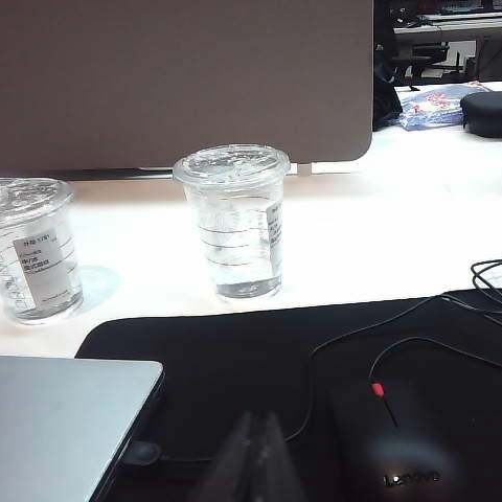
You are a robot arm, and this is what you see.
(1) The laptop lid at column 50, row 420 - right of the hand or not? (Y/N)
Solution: N
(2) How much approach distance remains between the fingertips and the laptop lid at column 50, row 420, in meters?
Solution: Looks like 0.122 meters.
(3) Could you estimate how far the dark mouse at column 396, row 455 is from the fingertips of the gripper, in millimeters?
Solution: 169 millimeters in a straight line.
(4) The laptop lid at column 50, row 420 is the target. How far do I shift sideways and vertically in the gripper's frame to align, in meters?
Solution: Move 0.144 meters left and 0.151 meters down.
